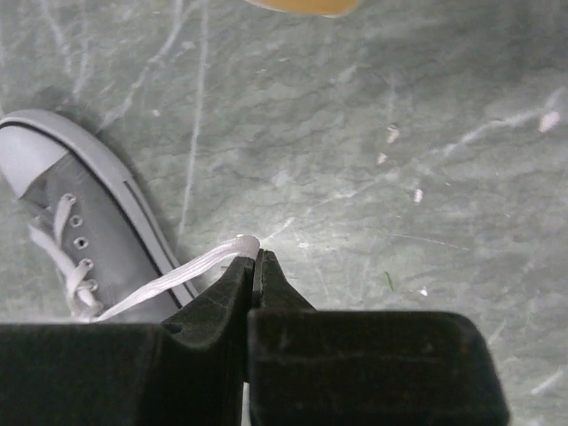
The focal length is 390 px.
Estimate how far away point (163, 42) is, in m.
0.256
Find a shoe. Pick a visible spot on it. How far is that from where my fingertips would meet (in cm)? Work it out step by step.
Where the fingertips would meet: at (258, 259), depth ≈ 14.9 cm
Shoe: at (95, 228), depth ≈ 28.1 cm
Forward = object depth - fingertip depth = 28.1 - 14.9 = 13.2 cm
Right of the fingertips ≈ -12.5 cm
Down from the fingertips ≈ -0.6 cm
Total distance = √(forward² + right² + down²) = √(13.2² + (-12.5)² + (-0.6)²) = 18.2 cm
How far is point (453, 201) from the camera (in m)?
0.228
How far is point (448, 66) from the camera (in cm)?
20.5
